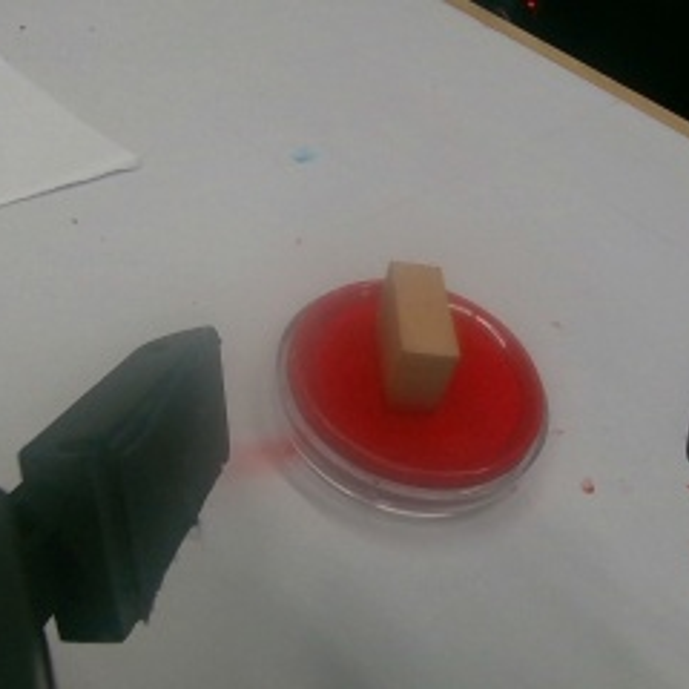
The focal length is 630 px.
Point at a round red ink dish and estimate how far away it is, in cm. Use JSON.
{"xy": [337, 429], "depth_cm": 15.7}
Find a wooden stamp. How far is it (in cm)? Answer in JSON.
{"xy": [420, 334], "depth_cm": 15.5}
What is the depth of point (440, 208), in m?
0.273
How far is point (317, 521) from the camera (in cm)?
15.5
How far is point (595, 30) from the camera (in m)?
1.585
